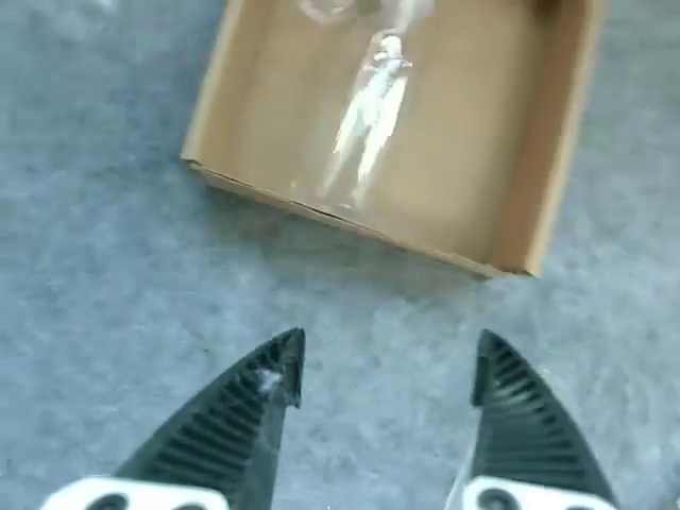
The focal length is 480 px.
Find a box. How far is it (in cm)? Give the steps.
Pixel: (531, 203)
Edges: (211, 57), (574, 146)
Size in the image = sqrt((574 - 211)^2 + (146 - 57)^2) = 374 px
Actual size: about 15.7 cm
Distance = focal length * actual size / size in the image = 480 * 15.7 / 374 = 20.1 cm
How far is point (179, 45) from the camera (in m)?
0.24
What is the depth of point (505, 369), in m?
0.11
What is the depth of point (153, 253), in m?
0.23
